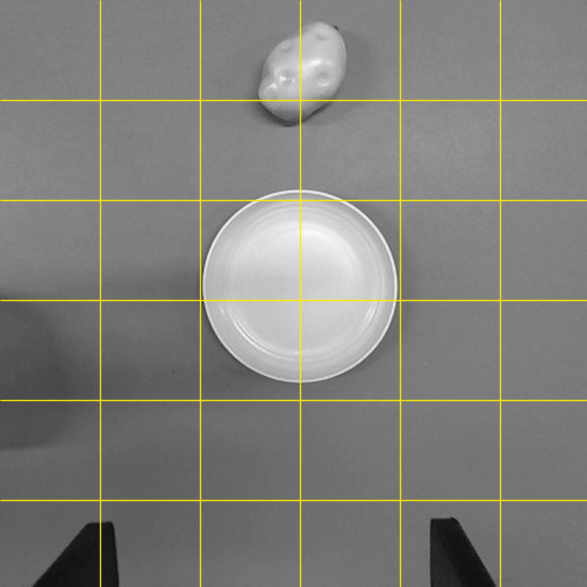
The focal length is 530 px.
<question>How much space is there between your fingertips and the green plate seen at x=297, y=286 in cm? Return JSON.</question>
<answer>{"value_cm": 41.5}</answer>
